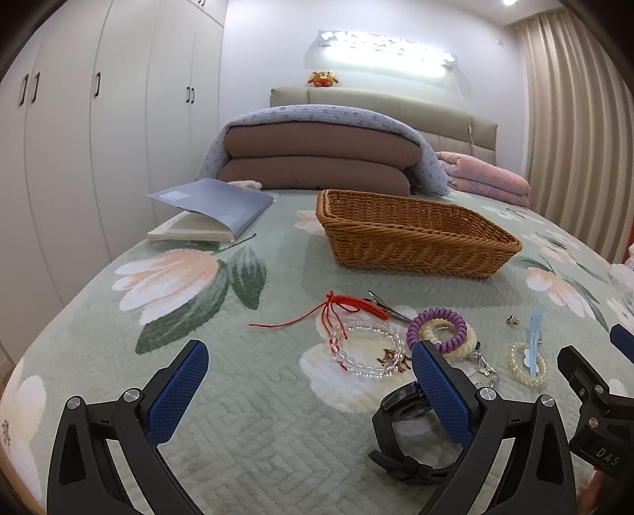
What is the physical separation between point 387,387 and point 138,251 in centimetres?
40.2

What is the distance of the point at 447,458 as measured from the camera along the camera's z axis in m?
0.10

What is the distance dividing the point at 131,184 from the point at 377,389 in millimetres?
1348

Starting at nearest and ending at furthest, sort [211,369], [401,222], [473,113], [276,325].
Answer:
[211,369] < [276,325] < [401,222] < [473,113]

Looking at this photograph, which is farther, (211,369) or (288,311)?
(288,311)

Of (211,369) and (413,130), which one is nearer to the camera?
(211,369)

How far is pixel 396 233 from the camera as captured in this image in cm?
23.4

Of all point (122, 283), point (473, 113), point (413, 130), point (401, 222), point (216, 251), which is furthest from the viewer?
point (473, 113)

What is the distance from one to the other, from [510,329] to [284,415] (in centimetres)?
23.8

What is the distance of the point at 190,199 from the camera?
37.9 centimetres

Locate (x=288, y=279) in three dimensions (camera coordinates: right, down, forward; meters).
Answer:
(-0.026, 0.009, 0.268)

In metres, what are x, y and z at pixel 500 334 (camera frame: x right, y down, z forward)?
(0.190, 0.063, 0.187)

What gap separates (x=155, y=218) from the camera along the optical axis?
3.861 ft

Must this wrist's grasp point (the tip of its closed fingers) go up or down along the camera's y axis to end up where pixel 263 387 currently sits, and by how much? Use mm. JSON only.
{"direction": "down", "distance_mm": 43}

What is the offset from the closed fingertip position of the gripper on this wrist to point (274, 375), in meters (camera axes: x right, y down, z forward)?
(-0.026, 0.037, 0.027)

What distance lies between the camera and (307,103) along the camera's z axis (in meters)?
1.47

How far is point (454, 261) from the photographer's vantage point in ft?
0.88

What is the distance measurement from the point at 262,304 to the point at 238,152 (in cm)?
63.1

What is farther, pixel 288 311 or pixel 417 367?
pixel 288 311

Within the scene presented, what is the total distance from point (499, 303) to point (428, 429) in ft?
0.66

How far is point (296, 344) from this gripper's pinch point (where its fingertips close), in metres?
0.06

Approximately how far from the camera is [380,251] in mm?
270

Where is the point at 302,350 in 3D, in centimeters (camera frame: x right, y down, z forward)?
(-0.7, 6.0, 18.0)

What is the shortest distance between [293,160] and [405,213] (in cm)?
43.4

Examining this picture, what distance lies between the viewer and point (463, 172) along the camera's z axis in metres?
1.11

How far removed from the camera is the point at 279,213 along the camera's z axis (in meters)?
0.48

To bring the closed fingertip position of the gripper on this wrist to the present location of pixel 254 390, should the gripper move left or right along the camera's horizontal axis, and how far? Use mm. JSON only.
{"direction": "left", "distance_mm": 38}
